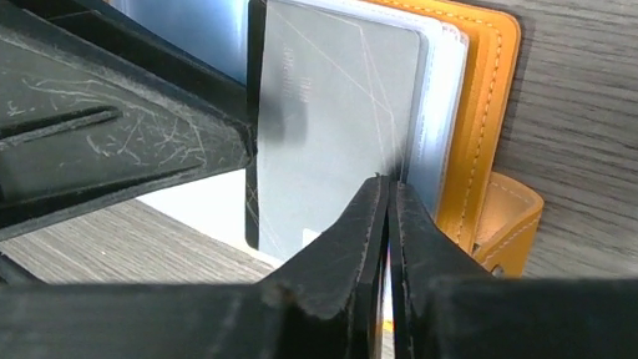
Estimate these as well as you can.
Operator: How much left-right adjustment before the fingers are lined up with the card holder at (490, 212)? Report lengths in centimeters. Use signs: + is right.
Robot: 2.8
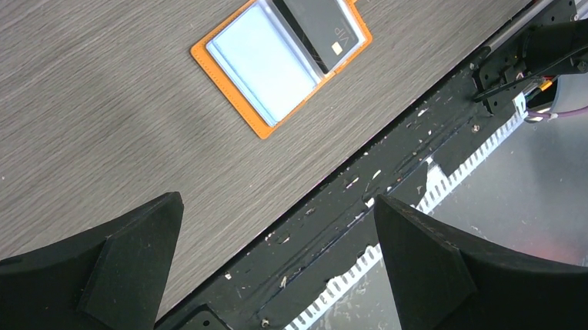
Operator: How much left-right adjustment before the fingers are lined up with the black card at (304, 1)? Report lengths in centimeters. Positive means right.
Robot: 2.3
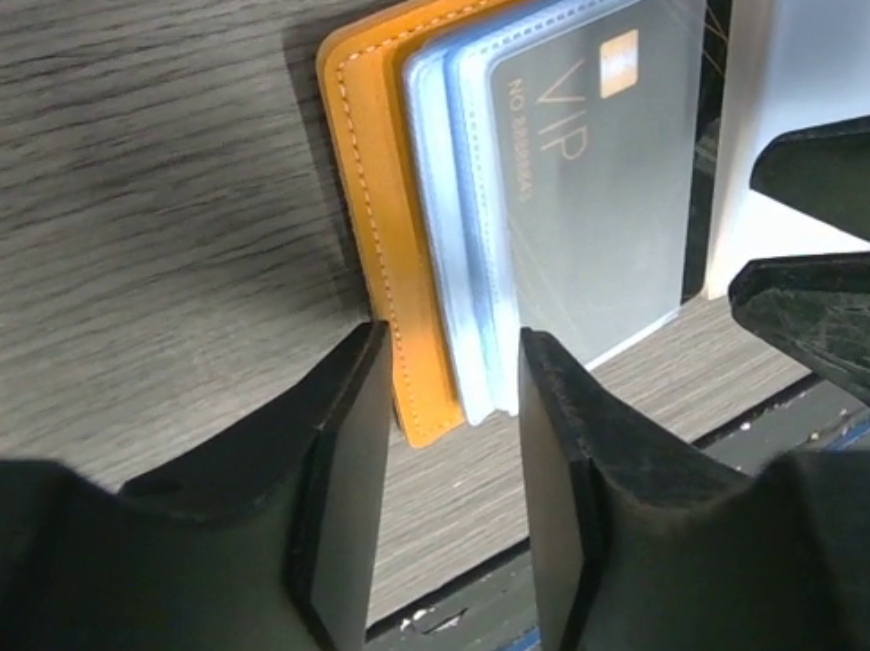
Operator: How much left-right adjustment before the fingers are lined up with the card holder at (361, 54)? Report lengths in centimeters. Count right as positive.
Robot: -1.2
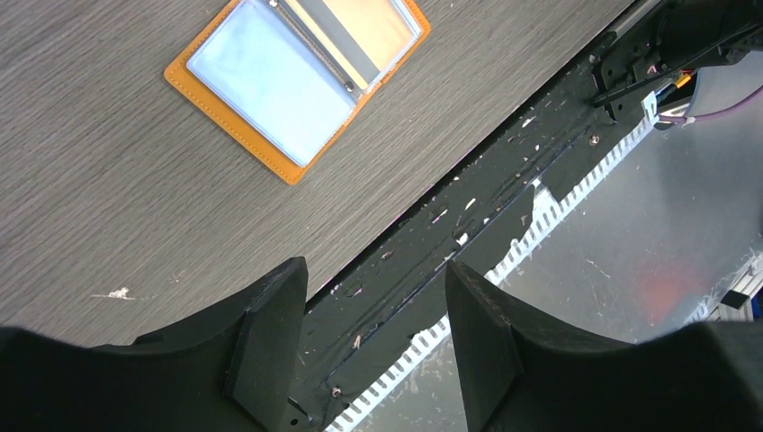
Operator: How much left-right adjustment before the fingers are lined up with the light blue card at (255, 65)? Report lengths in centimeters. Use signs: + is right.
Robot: -7.5
